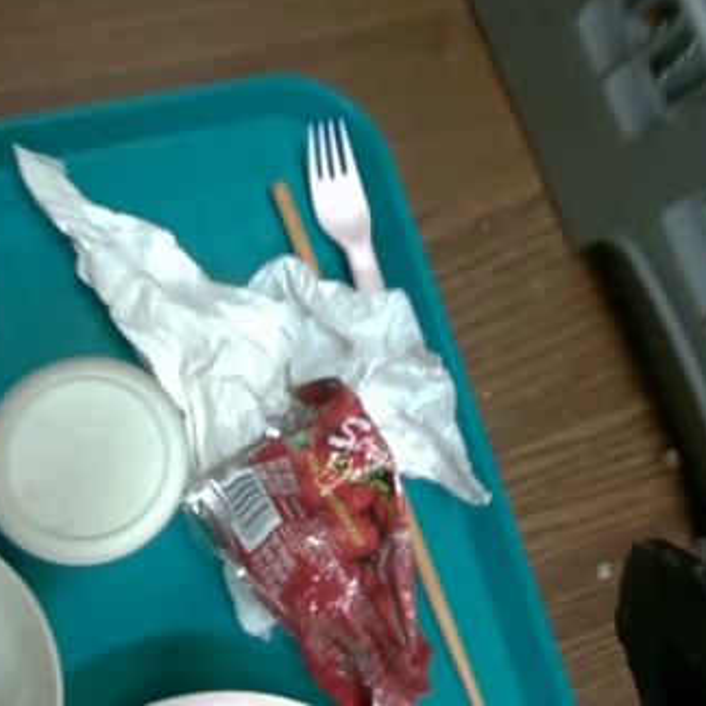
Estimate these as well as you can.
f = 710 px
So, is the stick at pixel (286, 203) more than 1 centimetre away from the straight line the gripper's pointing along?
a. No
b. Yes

b

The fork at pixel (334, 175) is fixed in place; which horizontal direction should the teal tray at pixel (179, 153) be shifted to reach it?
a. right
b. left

a

